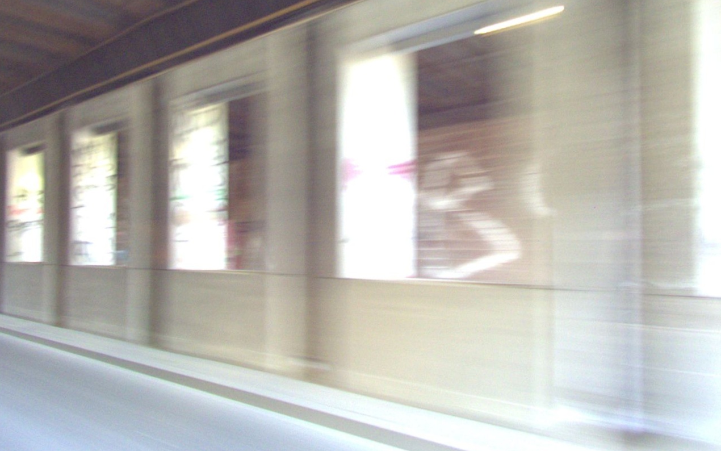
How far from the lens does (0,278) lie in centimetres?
1188

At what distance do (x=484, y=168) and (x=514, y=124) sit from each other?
1008mm

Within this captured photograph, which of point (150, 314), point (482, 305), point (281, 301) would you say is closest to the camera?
point (482, 305)

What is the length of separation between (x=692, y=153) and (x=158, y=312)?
668 centimetres

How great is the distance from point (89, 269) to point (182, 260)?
113 inches

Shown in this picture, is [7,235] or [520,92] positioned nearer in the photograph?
[520,92]

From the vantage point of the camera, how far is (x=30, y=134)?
10.7 metres

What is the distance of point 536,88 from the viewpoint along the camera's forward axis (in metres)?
4.47

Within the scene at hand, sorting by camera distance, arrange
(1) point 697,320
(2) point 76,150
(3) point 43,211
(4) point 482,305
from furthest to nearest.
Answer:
(3) point 43,211, (2) point 76,150, (4) point 482,305, (1) point 697,320

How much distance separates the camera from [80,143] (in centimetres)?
954

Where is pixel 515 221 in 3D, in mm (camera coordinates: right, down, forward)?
(3026, -75, 11255)

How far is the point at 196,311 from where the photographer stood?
715cm

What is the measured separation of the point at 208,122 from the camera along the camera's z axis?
784 cm

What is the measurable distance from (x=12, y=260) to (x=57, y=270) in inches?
82.2

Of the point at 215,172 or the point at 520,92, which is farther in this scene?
the point at 215,172

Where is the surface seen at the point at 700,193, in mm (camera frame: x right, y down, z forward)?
(2195, -201, 3784)

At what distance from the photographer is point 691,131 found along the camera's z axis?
13.2ft

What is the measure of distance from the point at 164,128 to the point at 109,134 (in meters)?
2.03

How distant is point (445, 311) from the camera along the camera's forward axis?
4.89 metres

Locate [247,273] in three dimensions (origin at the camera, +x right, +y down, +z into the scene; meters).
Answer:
(-1.49, 0.62, 7.40)

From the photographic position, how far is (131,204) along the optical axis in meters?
8.28

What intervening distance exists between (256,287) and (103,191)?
492 centimetres

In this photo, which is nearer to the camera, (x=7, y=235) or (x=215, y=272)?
(x=215, y=272)
